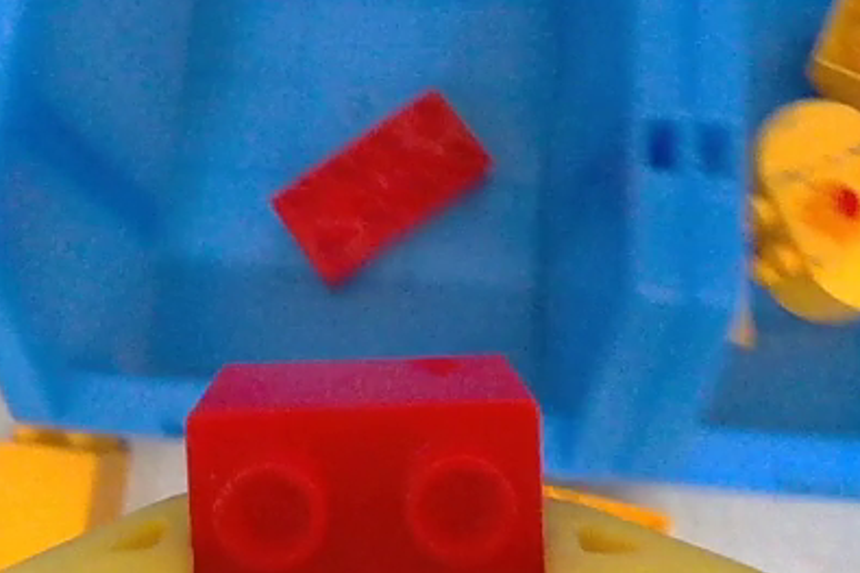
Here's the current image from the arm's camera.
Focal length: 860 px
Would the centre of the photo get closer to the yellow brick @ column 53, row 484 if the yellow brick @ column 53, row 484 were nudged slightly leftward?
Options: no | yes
no
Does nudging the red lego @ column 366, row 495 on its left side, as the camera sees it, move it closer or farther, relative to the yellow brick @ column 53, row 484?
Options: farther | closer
farther
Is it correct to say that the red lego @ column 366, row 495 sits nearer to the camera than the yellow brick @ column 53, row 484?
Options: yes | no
yes
